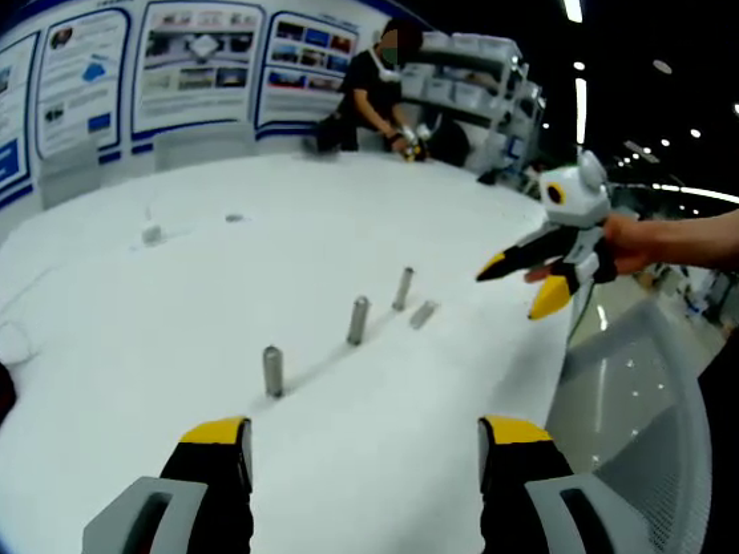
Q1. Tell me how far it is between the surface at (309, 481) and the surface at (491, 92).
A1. Just about 295.4cm.

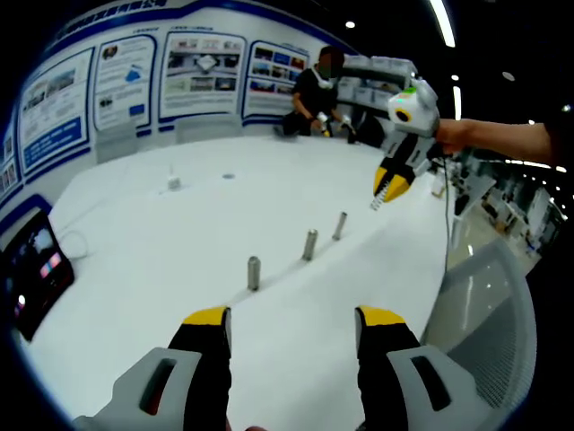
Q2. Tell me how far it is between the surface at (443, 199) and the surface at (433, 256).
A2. Just about 63.5cm.

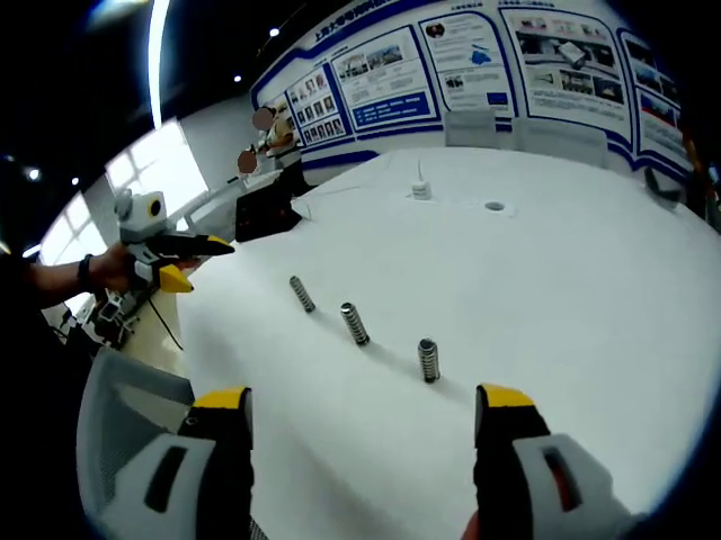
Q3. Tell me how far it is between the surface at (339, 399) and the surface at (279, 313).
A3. Just about 17.9cm.

